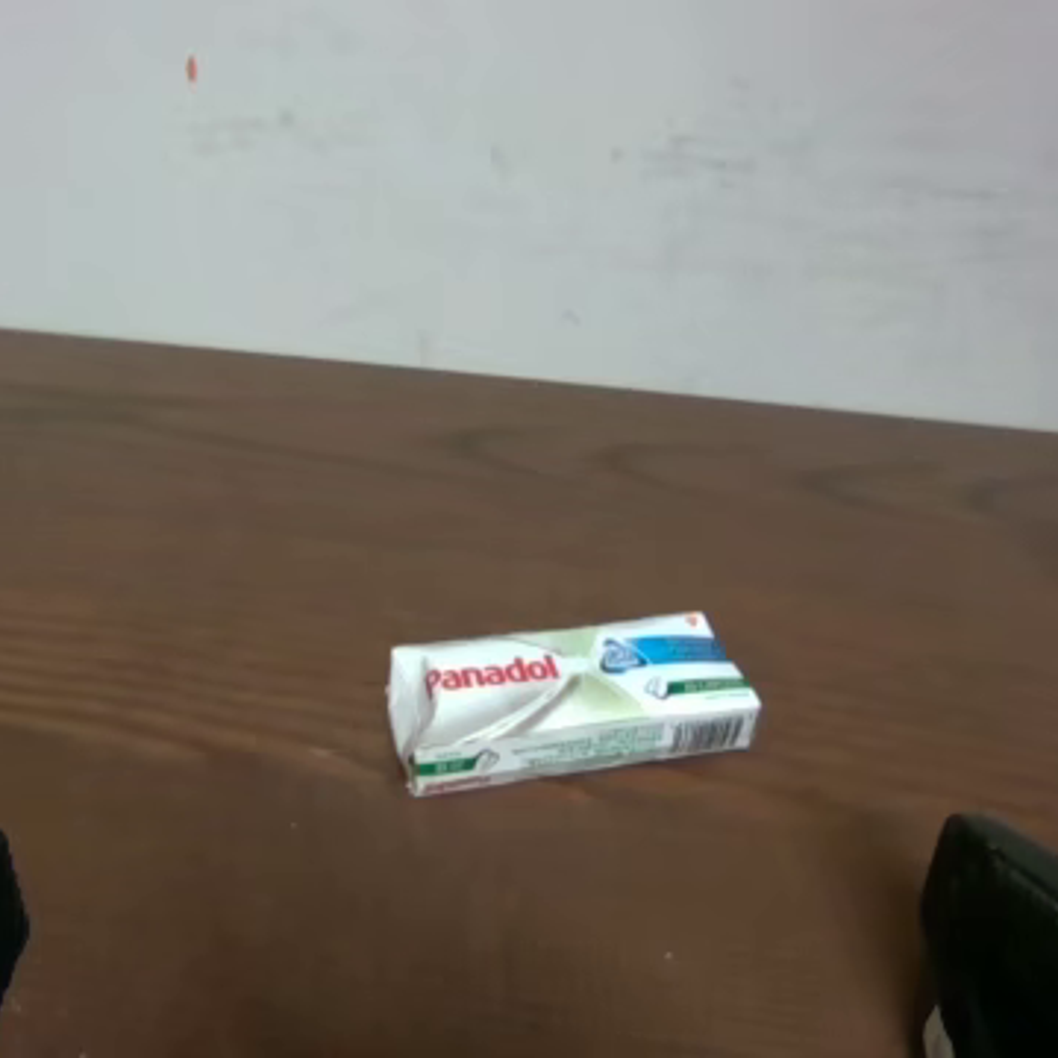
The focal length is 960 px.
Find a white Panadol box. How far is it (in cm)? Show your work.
Location: (518, 706)
Edges: (391, 724), (740, 672)
Apparent span = sqrt((740 - 391)^2 + (724 - 672)^2) = 353 px
Actual span ≈ 12.3 cm
Distance from the camera = focal length * actual span / apparent span = 960 * 12.3 / 353 = 33.5 cm
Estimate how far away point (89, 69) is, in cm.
53.3
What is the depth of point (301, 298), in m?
0.596
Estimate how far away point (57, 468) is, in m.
0.485
